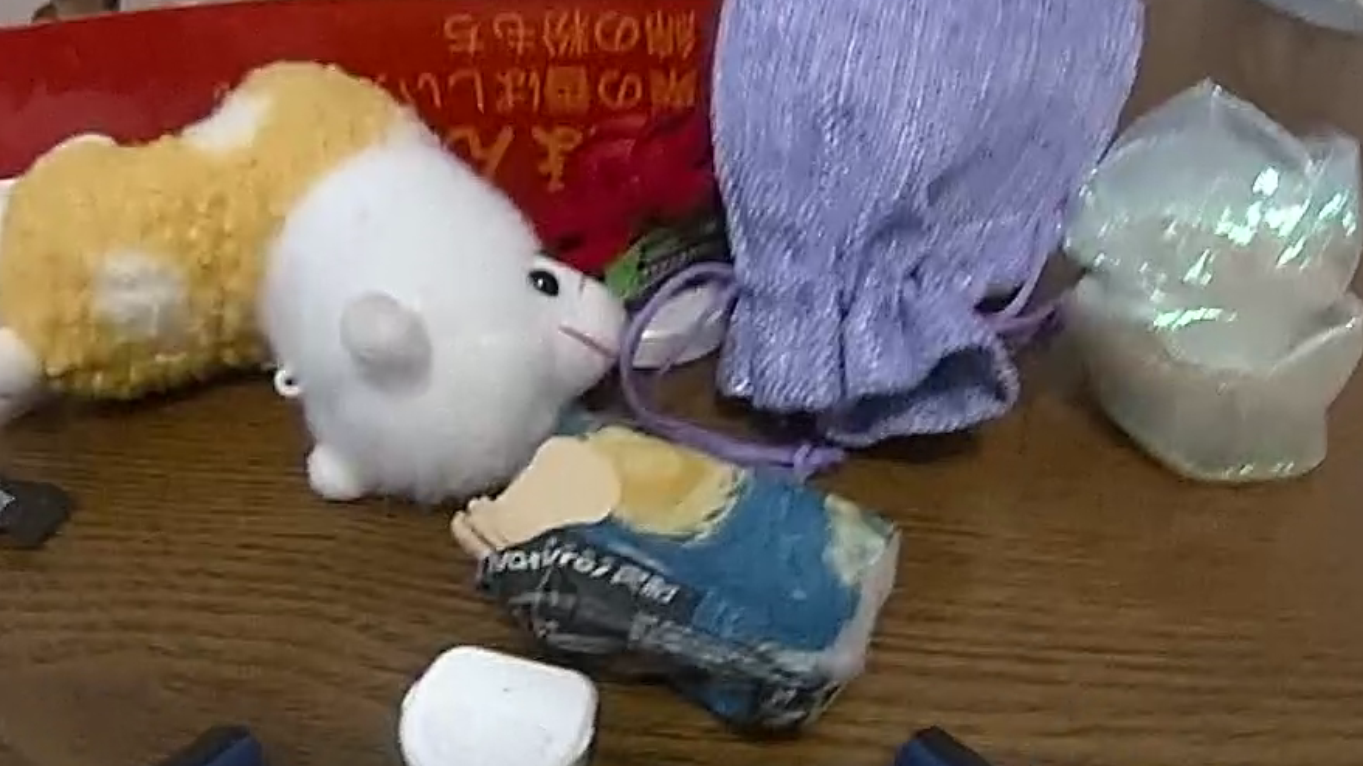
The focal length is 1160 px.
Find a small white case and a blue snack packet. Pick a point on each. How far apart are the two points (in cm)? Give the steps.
Small white case: at (498, 735), depth ≈ 16.4 cm
Blue snack packet: at (707, 580), depth ≈ 17.5 cm
Offset across the image ≈ 3.8 cm
Depth offset = 17.5 − 16.4 = 1.1 cm
Distance = √(offset across the image² + depth offset²) = √(3.8² + 1.1²) = 4.0 cm
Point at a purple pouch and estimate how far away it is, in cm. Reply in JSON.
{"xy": [893, 162], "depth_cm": 20.6}
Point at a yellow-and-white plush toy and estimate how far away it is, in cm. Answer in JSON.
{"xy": [273, 270], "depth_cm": 22.0}
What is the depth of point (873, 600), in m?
0.174
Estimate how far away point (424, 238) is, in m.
0.208
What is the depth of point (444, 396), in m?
0.197
